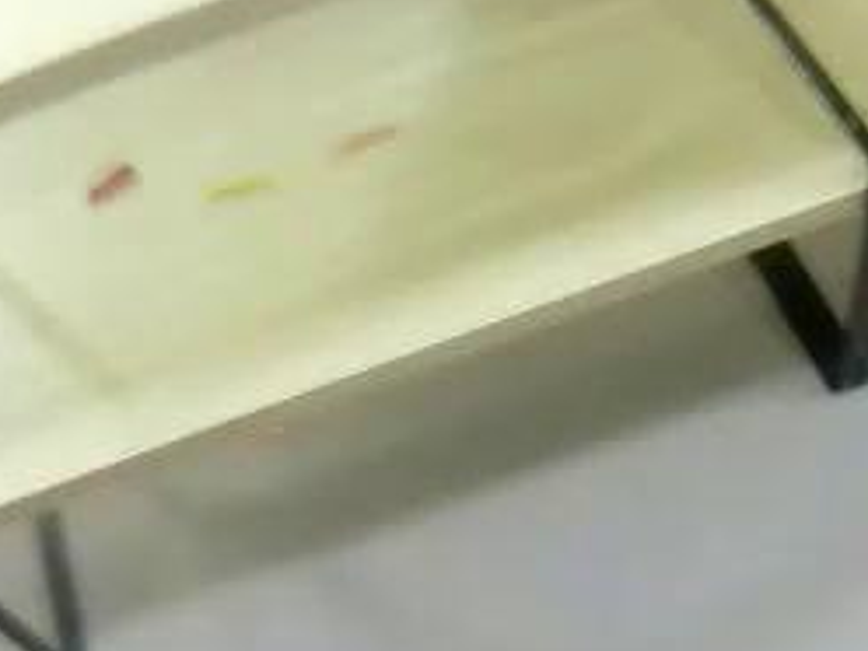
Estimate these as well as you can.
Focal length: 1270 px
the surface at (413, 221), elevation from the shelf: 0.0 cm
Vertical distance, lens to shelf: 38.8 cm
